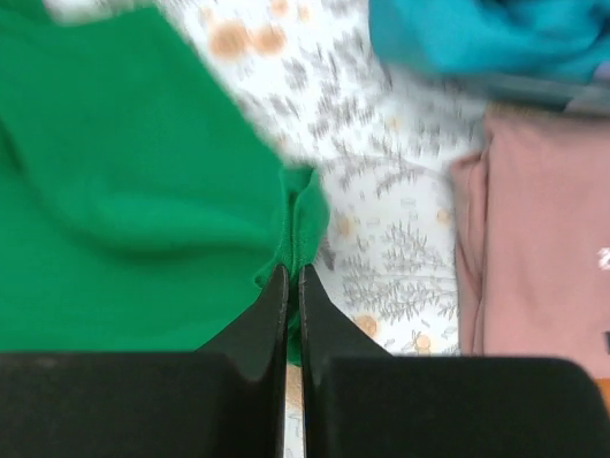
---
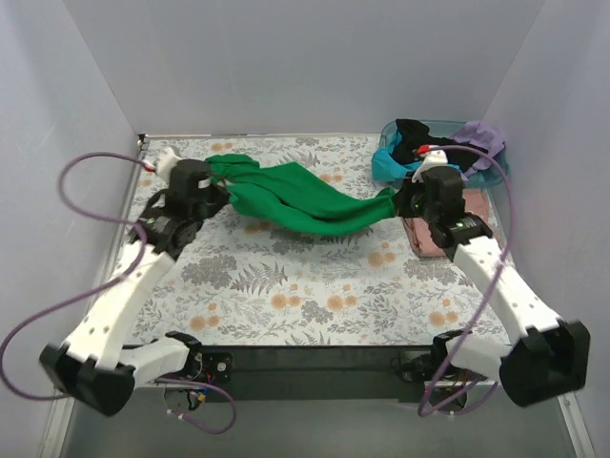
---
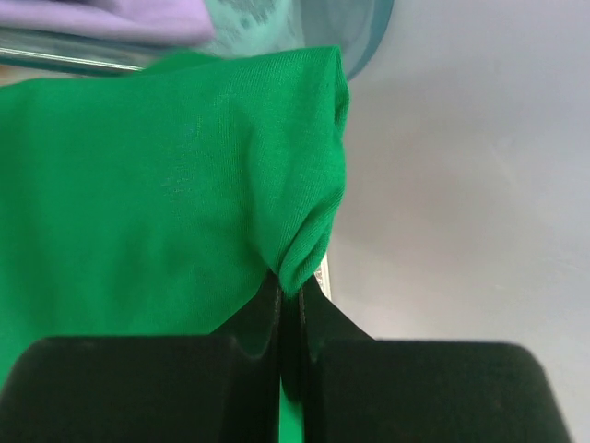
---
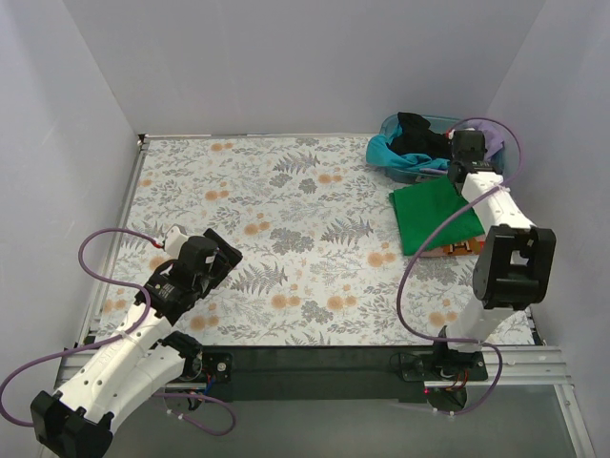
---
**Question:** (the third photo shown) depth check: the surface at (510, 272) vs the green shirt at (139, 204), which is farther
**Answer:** The surface at (510, 272)

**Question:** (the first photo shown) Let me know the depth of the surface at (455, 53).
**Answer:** 27.0 centimeters

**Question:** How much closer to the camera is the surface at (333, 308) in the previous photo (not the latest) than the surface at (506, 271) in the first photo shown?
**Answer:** 20.1 centimeters

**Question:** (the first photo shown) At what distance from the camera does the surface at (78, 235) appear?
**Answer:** 29.5 centimeters

